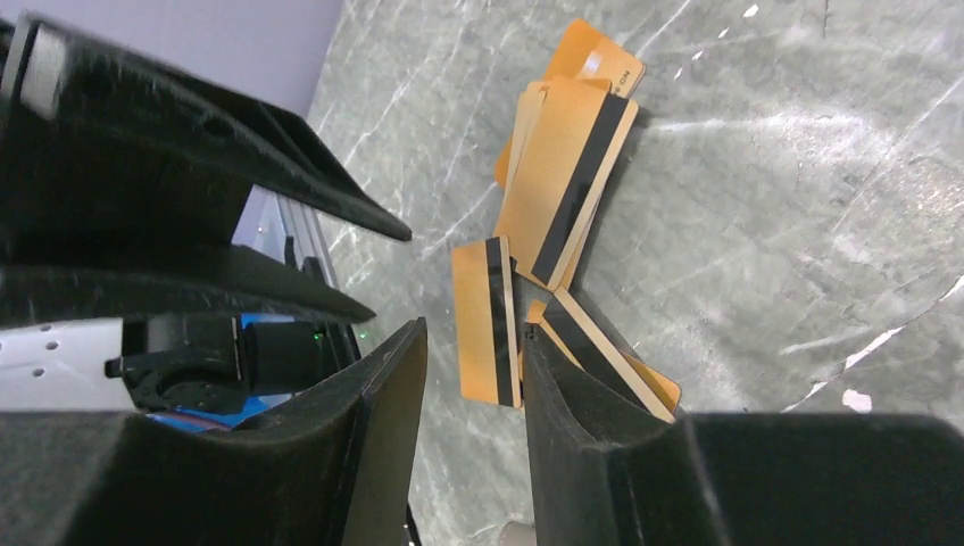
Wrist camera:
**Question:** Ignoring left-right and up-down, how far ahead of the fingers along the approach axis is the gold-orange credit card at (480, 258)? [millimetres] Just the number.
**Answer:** 94

